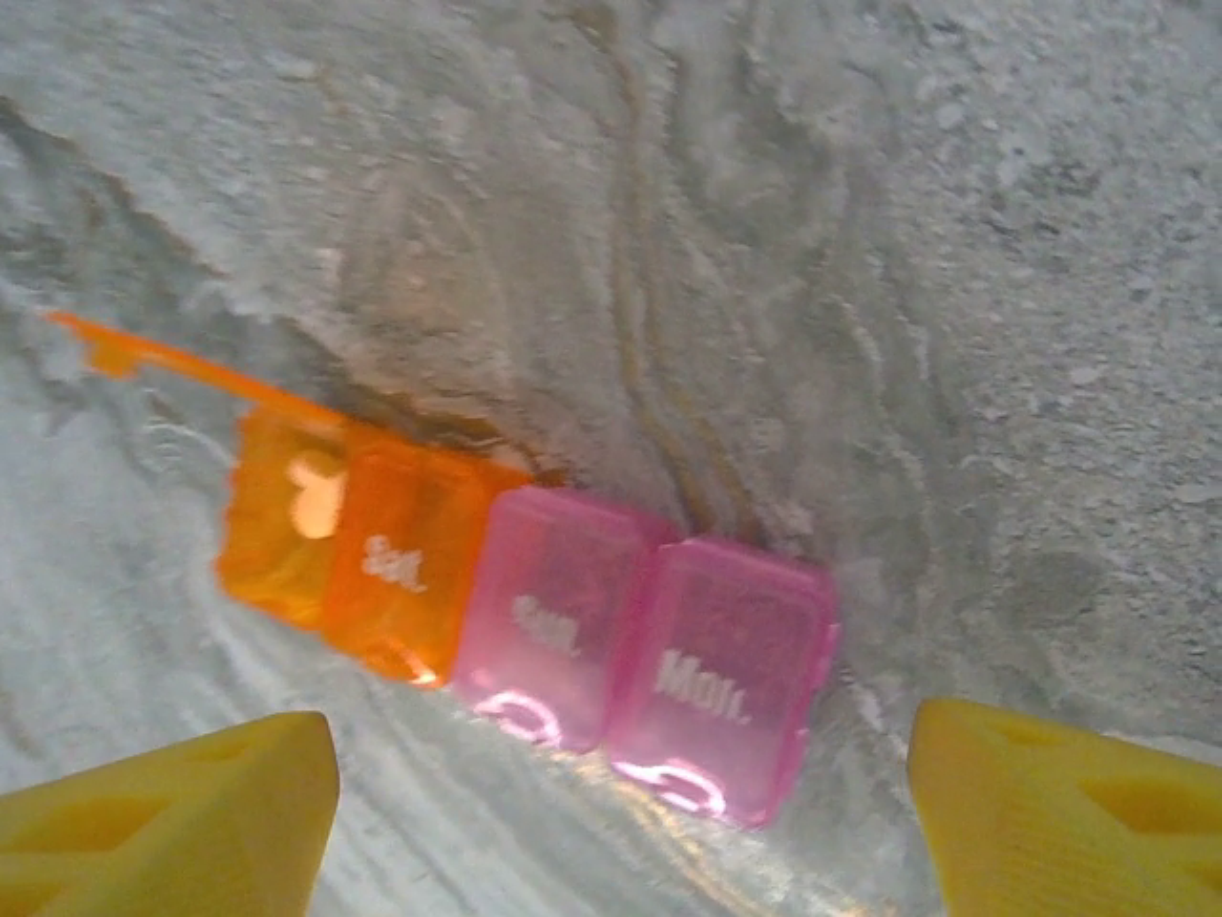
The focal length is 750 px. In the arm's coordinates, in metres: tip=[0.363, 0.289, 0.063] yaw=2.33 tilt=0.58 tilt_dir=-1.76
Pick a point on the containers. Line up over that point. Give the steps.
Containers: at (526, 612)
Going straight down, the gripper lands at: (669, 694)
Offset right in the picture ≈ -0.024 m
Offset up in the picture ≈ 0.012 m
Picture right, in the arm's axes = (cos(yaw), sin(yaw)) = (cos(2.33), sin(2.33)) = (-0.688, 0.725)
Picture up, in the arm's axes = (-sin(yaw), cos(yaw)) = (-0.725, -0.688)
Move = offset right × picture right + offset up × picture up = -0.024 × (-0.688, 0.725) + 0.012 × (-0.725, -0.688) = (0.008, -0.026) m
Goal = tip + move = (0.363, 0.289) + (0.008, -0.026) = (0.371, 0.263) m
Distance to move = √(0.008² + (-0.026)²) = 0.027 m
Lined up already (within 0.02 m)? 0.027 ≥ 0.02, so no
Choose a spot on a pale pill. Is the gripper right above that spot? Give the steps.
Pale pill: at (312, 493)
Going straight down, the gripper lands at: (669, 694)
Offset right in the picture ≈ -0.074 m
Offset up in the picture ≈ 0.031 m
Picture right, in the arm's axes = (cos(yaw), sin(yaw)) = (cos(2.33), sin(2.33)) = (-0.688, 0.725)
Picture up, in the arm's axes = (-sin(yaw), cos(yaw)) = (-0.725, -0.688)
Move = offset right × picture right + offset up × picture up = -0.074 × (-0.688, 0.725) + 0.031 × (-0.725, -0.688) = (0.028, -0.075) m
Goal = tip + move = (0.363, 0.289) + (0.028, -0.075) = (0.391, 0.214) m
Distance to move = √(0.028² + (-0.075)²) = 0.080 m
Lined up (within 0.02 m)? 0.080 ≥ 0.02, so no
